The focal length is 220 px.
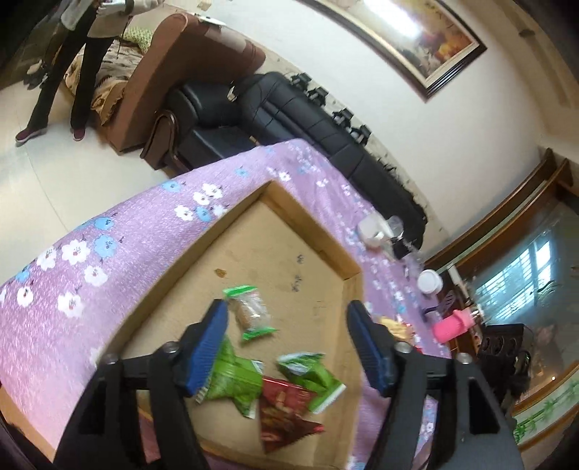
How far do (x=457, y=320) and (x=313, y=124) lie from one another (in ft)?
4.504

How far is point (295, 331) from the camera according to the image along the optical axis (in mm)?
218

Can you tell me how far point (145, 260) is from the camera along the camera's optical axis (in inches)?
5.77

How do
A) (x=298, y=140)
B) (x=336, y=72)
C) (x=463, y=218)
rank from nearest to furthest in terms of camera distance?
(x=298, y=140) → (x=336, y=72) → (x=463, y=218)

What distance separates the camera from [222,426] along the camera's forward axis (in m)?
0.115

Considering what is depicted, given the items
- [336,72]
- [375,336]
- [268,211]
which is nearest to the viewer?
[375,336]

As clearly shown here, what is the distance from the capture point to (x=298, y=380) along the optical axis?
0.550 feet

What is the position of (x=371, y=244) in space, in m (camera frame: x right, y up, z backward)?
(0.206, 0.000, -0.516)

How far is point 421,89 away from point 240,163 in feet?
5.729

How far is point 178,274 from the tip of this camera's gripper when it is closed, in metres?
0.088

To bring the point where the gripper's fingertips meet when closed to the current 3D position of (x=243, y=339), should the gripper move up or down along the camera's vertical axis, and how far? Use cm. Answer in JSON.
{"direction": "down", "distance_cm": 4.5}

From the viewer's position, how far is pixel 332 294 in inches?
12.01

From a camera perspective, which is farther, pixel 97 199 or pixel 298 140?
pixel 97 199

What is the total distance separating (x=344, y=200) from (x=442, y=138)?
1489 millimetres

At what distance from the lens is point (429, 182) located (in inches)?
60.99

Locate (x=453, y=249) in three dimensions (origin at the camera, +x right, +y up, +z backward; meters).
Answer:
(1.405, -0.035, -1.497)

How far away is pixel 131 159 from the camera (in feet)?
3.410

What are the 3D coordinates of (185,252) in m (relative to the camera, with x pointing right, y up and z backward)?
(-0.071, -0.005, -0.145)

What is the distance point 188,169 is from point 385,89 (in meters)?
1.499

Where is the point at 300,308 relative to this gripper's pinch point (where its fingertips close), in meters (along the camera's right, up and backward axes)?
(0.015, -0.037, -0.113)

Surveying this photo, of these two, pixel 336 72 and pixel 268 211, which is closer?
pixel 268 211

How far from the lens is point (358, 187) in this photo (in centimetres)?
149.1

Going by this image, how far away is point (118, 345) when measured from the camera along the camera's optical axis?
0.093m

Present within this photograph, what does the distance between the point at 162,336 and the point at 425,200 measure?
2.025 meters

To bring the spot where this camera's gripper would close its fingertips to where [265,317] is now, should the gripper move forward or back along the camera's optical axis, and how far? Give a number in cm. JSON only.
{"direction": "forward", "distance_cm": 5.4}

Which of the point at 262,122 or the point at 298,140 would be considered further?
the point at 262,122

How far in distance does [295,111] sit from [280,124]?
0.457ft
